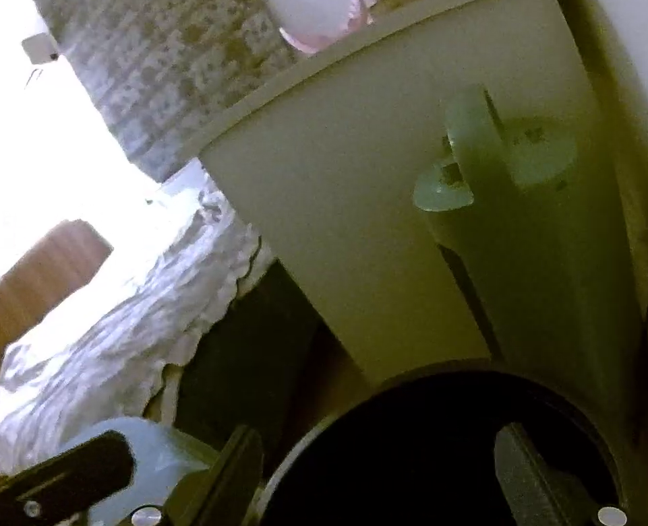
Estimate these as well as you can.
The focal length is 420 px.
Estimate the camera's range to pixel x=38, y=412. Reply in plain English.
About 1.21 m.
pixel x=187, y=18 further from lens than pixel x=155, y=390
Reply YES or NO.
YES
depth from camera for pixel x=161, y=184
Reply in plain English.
It's roughly 2.37 m from the lens.
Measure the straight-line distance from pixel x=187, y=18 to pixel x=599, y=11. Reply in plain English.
Around 1.93 m.
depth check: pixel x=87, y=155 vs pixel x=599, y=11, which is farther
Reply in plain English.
That would be pixel x=87, y=155.
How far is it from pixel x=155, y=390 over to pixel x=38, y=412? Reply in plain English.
My estimate is 0.87 m.
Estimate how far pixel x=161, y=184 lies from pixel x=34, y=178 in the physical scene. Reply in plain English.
approx 1.25 m
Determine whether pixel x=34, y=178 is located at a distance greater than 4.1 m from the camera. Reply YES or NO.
NO
